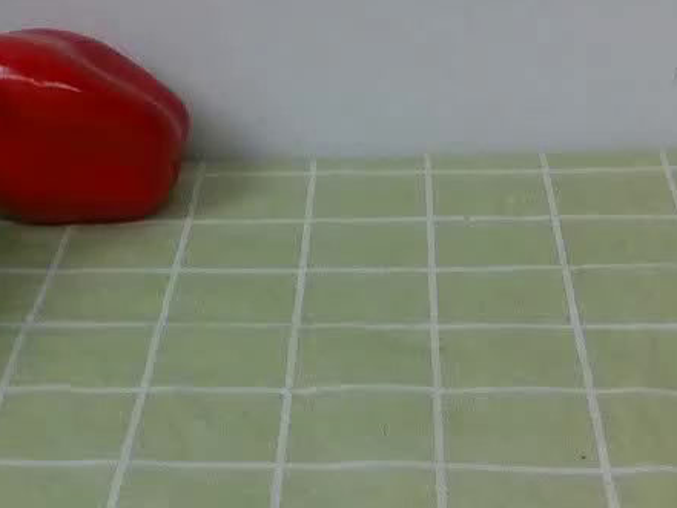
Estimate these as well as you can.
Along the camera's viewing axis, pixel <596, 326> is 0.422 meters out.
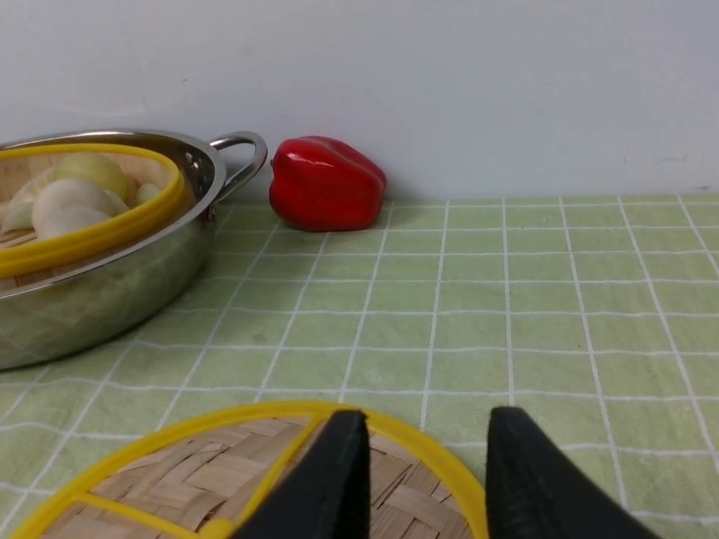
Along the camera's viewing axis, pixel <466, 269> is 0.434 meters out.
